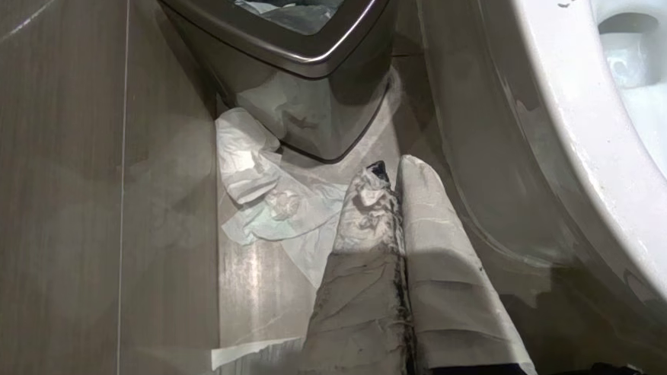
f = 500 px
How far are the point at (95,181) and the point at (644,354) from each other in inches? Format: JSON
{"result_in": 26.2}

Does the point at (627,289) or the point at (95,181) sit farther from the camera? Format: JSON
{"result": "point at (95,181)"}

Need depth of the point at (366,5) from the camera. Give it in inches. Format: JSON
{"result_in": 18.8}

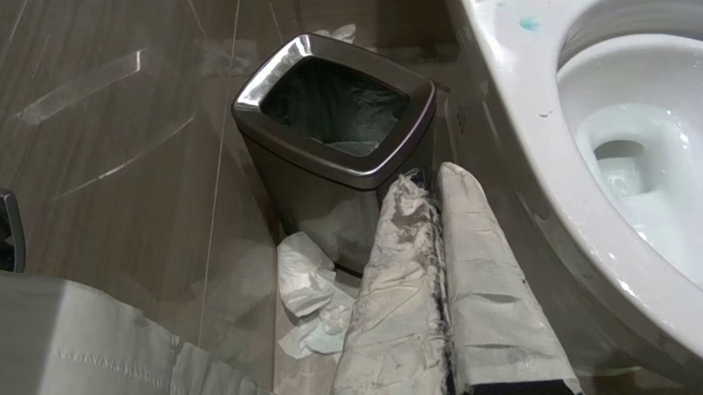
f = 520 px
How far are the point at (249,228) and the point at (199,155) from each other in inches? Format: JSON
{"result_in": 7.0}

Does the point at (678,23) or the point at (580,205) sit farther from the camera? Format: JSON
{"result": "point at (678,23)"}

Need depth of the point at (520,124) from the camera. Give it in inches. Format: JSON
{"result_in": 17.8}

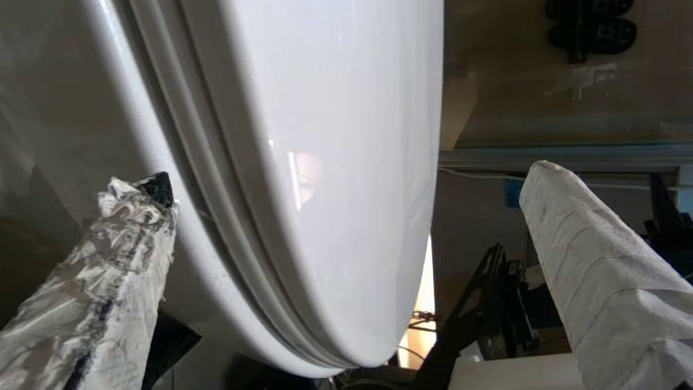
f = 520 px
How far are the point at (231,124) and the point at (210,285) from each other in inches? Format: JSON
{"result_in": 3.2}

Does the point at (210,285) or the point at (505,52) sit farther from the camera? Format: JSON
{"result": "point at (505,52)"}

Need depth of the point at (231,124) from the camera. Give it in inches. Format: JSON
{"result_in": 7.3}

